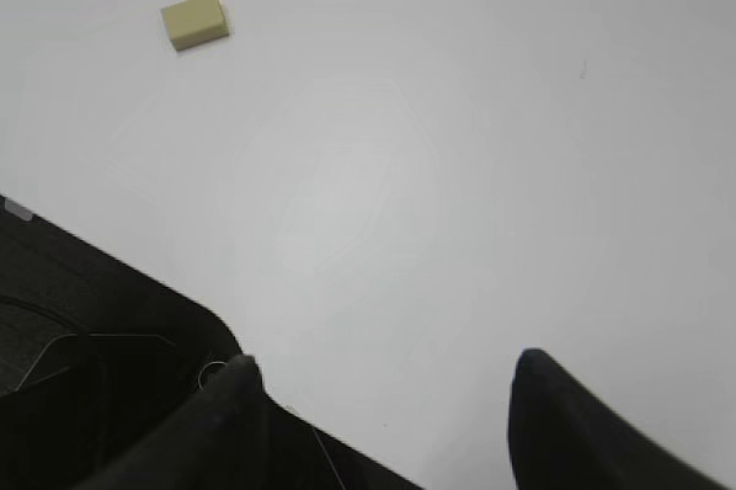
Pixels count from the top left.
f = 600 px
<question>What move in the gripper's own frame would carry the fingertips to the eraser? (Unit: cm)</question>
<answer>10.1 left / 6.1 up / 26.0 forward</answer>
